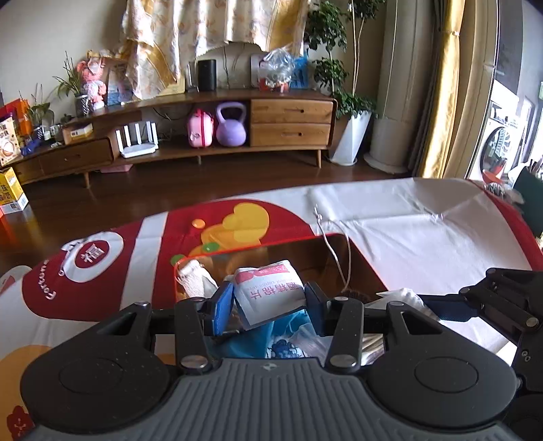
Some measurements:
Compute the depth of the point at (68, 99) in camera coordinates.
That's 115 cm.
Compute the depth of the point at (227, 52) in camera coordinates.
That's 132 cm.
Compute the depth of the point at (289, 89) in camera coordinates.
That's 144 cm.
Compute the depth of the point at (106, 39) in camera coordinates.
That's 102 cm.
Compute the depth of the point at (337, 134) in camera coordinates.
That's 151 cm.
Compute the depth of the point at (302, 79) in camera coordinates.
That's 148 cm.
